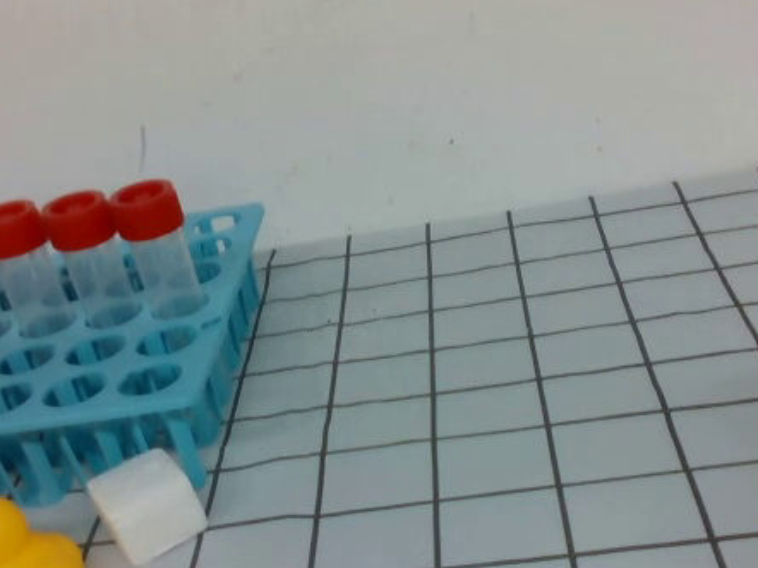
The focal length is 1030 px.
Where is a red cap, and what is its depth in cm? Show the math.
Pixel: (148, 211)
Endpoints: (116, 220), (178, 199)
Apparent size = √((178 − 116)² + (220 − 199)²) = 65 px
True size ≈ 2.3 cm
Depth = focal length × true size / apparent size = 1030 × 2.3 / 65 = 36.4 cm
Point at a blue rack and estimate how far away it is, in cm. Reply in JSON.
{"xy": [23, 417], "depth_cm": 35.4}
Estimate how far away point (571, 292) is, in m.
0.448
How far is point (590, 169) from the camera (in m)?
0.510
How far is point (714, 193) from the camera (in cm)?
49.7
